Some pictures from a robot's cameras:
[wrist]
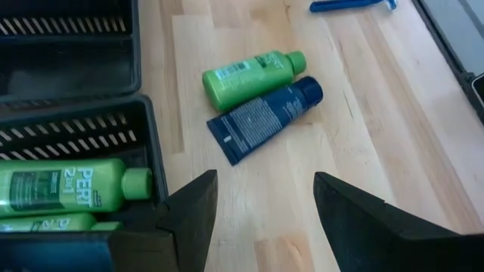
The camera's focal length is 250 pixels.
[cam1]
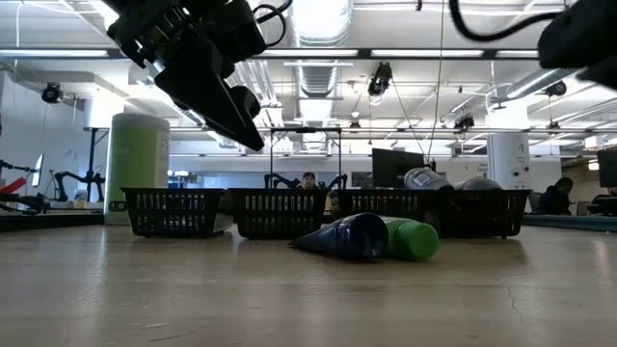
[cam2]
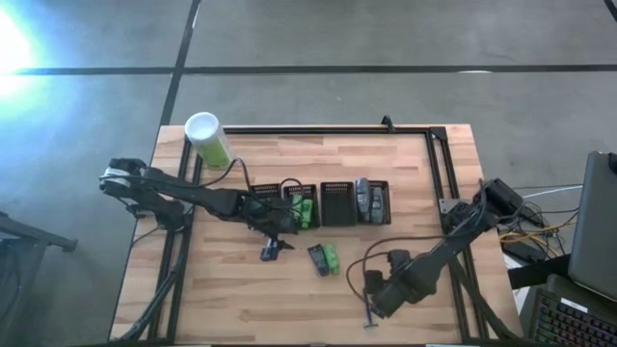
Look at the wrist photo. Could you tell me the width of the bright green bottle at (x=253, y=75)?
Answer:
around 35 millimetres
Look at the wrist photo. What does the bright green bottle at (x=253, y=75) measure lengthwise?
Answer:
around 103 millimetres
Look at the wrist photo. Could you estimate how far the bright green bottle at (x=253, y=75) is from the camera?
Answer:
around 216 millimetres
